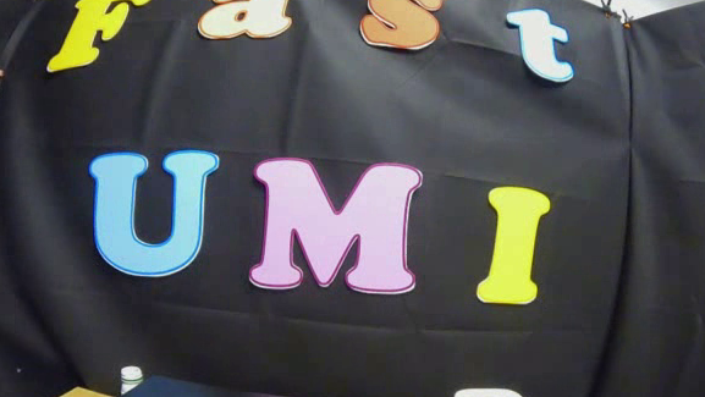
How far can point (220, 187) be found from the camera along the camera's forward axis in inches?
34.15

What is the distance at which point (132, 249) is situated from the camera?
83.3cm

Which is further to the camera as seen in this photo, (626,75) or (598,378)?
(626,75)

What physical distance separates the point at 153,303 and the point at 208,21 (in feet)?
2.696

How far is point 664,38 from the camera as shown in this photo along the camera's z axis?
0.888 m

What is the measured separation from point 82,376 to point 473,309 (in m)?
1.036

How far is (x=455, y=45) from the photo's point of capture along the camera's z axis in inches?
37.77

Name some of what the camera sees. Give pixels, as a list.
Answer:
- small white bottle (130, 379)

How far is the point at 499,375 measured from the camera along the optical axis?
84.4 cm

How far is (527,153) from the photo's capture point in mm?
933

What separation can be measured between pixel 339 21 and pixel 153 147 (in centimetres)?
56.9

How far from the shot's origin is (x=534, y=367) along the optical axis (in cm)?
85.4

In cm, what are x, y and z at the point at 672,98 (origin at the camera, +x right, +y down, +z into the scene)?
(89.6, -38.9, 85.4)

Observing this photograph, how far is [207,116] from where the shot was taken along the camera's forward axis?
2.913 ft

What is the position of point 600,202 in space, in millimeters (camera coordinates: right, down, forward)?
(660, -13, 932)

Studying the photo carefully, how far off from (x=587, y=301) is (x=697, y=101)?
742 mm

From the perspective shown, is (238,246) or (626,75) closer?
(238,246)
